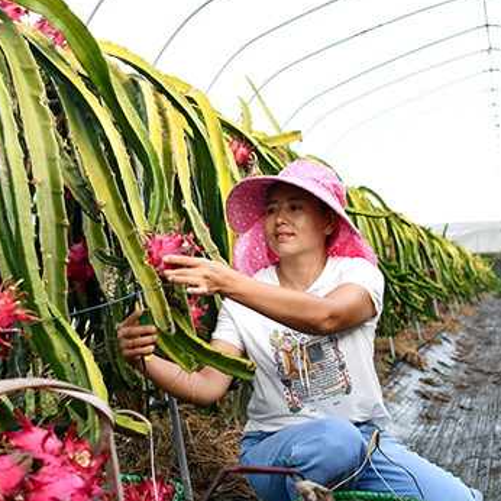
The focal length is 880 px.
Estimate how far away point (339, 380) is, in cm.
216.5
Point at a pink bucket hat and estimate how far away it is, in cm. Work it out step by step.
Location: (255, 215)
Endpoints: (226, 217), (345, 212)
Apparent size = sqrt((345 - 226)^2 + (217 - 212)^2) = 119 px
True size: about 31.1 cm
Depth = focal length * true size / apparent size = 880 * 31.1 / 119 = 230.0 cm
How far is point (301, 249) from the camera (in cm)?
219.2
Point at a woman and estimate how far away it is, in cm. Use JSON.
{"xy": [300, 343], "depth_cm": 218.4}
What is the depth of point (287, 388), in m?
2.184
